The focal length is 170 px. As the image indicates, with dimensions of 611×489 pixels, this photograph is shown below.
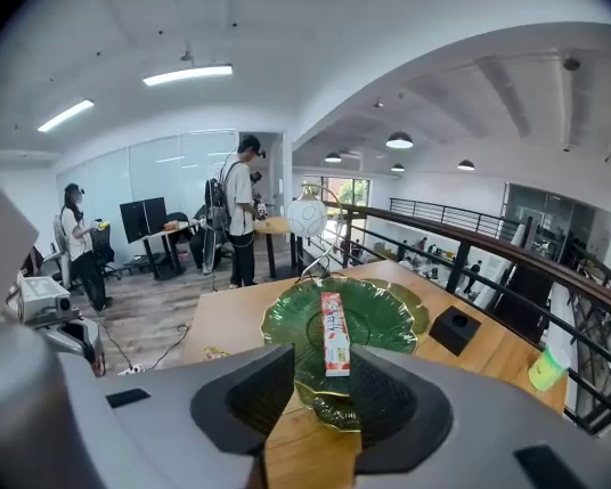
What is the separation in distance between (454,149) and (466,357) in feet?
19.647

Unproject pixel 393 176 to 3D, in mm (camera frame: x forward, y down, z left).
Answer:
(5954, -2679, -3308)

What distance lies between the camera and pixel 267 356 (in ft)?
0.258

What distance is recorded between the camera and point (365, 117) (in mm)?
3743

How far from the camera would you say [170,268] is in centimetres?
274.4

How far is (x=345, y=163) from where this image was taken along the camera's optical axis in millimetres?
5570

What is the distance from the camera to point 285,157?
346.0 centimetres

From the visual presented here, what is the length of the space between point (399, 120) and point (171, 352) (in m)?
5.773

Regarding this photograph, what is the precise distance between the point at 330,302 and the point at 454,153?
6.201 m

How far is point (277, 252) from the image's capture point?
3362mm

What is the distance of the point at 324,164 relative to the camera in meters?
5.442

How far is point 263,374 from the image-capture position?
2.70 inches

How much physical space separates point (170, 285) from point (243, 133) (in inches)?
119.24

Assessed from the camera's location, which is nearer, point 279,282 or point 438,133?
point 279,282

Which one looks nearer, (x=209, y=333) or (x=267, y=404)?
(x=267, y=404)

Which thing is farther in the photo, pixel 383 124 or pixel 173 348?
pixel 383 124

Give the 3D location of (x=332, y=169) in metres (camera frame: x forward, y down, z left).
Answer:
(5.505, -2.506, -0.856)

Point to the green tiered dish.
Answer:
(381, 314)
